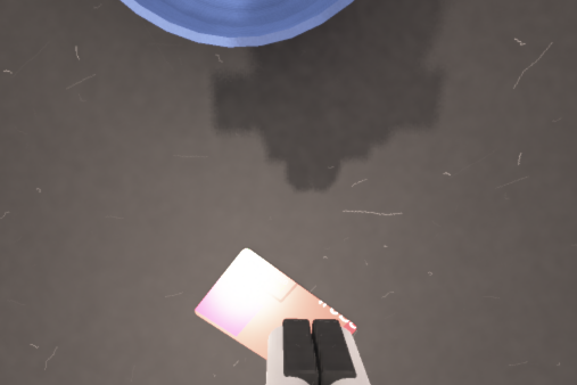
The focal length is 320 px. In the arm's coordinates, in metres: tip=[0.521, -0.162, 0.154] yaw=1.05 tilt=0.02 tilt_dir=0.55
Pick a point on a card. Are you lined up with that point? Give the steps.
Card: pixel (260, 302)
Spot straight below the gripper: (291, 249)
Offset right in the picture ≈ -0.018 m
Offset up in the picture ≈ -0.033 m
Picture right, in the arm's axes = (cos(yaw), sin(yaw)) = (cos(1.05), sin(1.05)) = (0.498, 0.867)
Picture up, in the arm's axes = (-sin(yaw), cos(yaw)) = (-0.867, 0.498)
Move = offset right × picture right + offset up × picture up = -0.018 × (0.498, 0.867) + (-0.033) × (-0.867, 0.498) = (0.020, -0.032) m
Goal = tip + move = (0.521, -0.162) + (0.020, -0.032) = (0.541, -0.194) m
Length of the move = √(0.020² + (-0.032)²) = 0.038 m
Lined up (within 0.02 m)? 0.038 ≥ 0.02, so no
